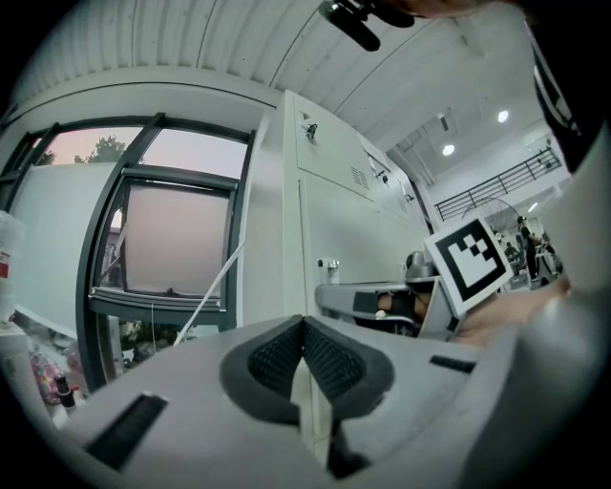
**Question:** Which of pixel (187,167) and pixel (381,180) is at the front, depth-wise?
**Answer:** pixel (381,180)

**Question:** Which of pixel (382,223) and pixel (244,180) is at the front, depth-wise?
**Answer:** pixel (382,223)

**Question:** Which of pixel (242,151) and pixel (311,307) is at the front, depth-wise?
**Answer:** pixel (311,307)

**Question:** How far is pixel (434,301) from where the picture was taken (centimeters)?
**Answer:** approximately 8.2 cm

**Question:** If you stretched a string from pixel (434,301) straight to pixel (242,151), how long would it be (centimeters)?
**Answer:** approximately 151.8 cm

